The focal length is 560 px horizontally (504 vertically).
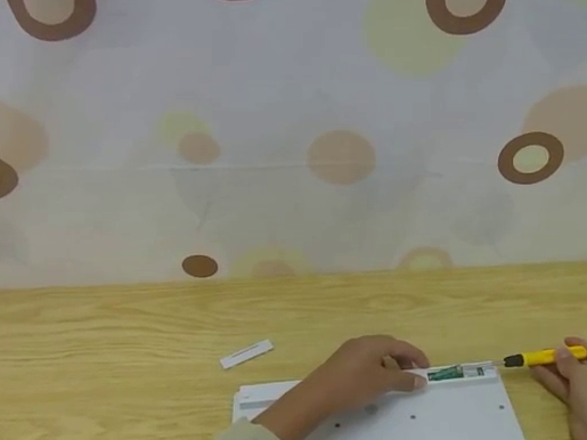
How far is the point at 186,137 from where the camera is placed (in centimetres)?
61.8

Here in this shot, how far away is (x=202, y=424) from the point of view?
574 mm

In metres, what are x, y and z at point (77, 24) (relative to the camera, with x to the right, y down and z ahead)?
(-0.180, -0.184, 0.535)

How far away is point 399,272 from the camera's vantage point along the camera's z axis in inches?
28.75

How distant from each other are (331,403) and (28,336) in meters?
0.390

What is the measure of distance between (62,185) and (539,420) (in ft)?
1.862

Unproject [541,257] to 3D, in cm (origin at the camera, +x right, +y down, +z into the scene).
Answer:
(33.0, 5.4, 71.2)

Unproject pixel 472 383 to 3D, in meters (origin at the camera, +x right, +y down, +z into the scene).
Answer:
(0.185, 0.188, 0.553)

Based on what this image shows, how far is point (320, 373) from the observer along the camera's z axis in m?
0.510

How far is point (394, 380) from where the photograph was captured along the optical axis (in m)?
0.550

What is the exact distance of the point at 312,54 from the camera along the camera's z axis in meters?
0.552

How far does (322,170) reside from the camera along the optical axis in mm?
641

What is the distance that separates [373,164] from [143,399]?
0.369 m

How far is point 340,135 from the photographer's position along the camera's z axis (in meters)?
0.610

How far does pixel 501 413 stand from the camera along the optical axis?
0.523 meters
